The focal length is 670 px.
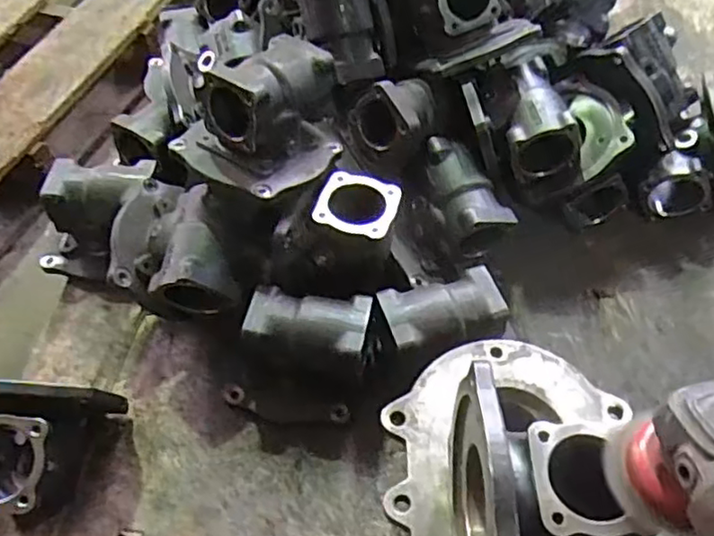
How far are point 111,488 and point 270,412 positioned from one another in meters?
0.174

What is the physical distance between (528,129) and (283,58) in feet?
0.927

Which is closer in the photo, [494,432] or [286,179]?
[494,432]

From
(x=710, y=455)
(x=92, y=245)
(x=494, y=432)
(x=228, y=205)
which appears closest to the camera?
(x=710, y=455)

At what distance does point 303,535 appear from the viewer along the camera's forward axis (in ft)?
2.110

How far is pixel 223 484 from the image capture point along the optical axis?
0.674 metres

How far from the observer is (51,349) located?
2.546 ft

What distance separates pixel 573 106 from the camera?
2.741ft

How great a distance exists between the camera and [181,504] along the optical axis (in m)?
0.666

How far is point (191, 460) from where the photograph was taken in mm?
693

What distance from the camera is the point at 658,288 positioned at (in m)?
0.824

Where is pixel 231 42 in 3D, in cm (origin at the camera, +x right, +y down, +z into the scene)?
(-16.6, -29.8, 88.2)

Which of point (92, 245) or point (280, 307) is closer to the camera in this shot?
point (280, 307)

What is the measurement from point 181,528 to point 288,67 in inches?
18.51

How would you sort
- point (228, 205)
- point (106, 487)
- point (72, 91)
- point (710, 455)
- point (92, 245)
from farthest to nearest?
point (72, 91) → point (92, 245) → point (228, 205) → point (106, 487) → point (710, 455)

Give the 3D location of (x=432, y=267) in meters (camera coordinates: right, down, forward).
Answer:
(0.088, -0.001, 0.774)

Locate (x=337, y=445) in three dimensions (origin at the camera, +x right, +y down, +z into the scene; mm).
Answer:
(-20, 186, 699)

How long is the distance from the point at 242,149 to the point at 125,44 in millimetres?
684

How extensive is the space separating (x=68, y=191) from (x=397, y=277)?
399mm

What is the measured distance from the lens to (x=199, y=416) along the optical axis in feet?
2.365

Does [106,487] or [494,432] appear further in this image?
[106,487]

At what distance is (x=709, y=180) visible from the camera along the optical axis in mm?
831

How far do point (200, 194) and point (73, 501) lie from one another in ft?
1.107
